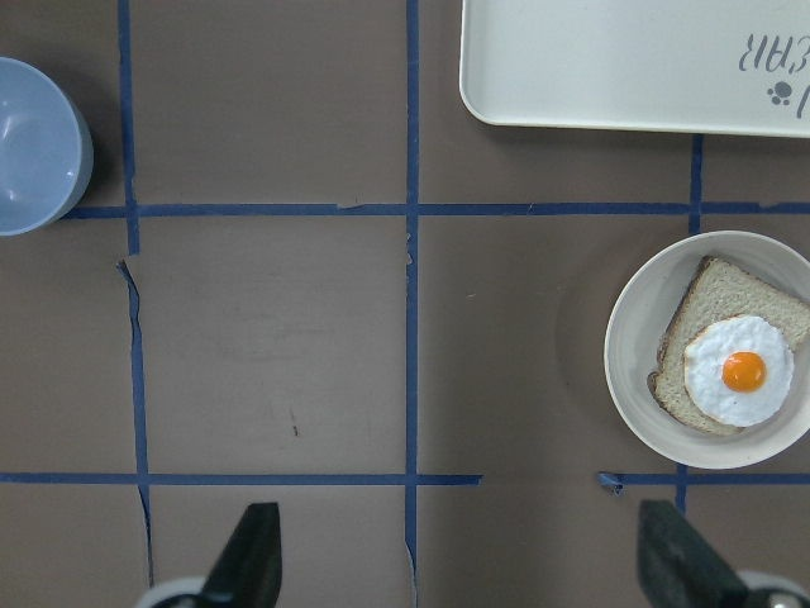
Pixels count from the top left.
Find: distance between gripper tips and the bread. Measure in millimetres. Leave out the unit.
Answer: 414
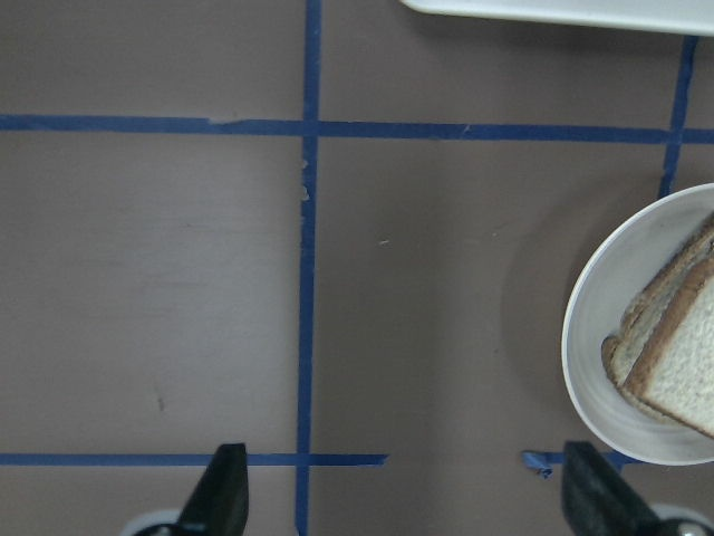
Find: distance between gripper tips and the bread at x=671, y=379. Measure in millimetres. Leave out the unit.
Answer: 256
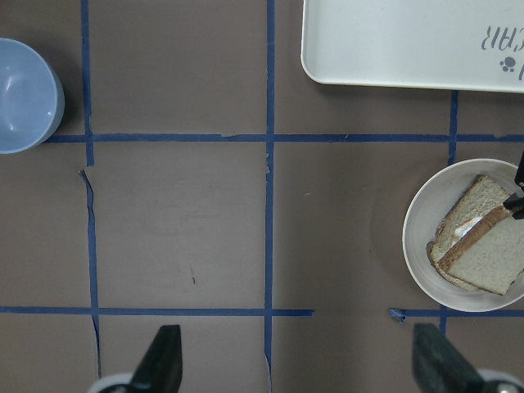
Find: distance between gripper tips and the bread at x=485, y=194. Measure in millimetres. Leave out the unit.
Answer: 425
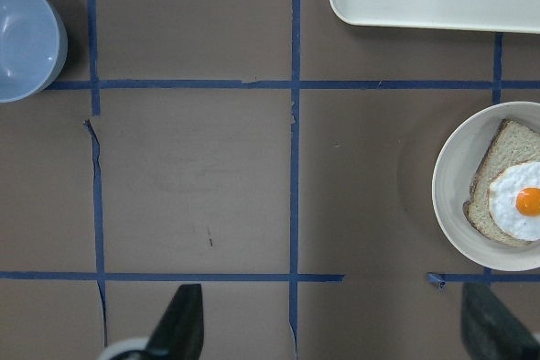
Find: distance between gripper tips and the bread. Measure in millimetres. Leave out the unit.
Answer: 416
